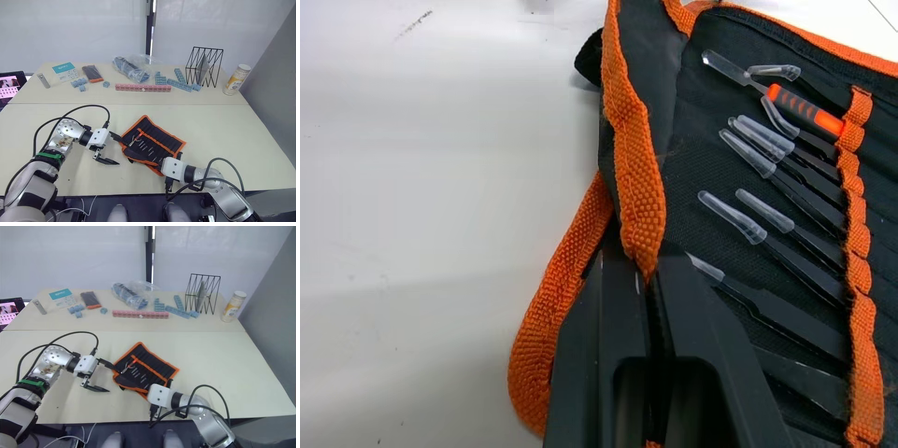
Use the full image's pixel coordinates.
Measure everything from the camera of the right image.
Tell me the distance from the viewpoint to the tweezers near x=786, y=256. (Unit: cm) 12.1 centimeters.
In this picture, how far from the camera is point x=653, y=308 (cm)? 6.8 centimeters.
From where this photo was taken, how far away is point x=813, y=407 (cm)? 9.4 centimeters.
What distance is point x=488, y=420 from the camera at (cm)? 8.3 centimeters.
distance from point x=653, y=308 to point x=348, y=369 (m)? 0.071 meters.
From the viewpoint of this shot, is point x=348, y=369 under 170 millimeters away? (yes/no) Yes.
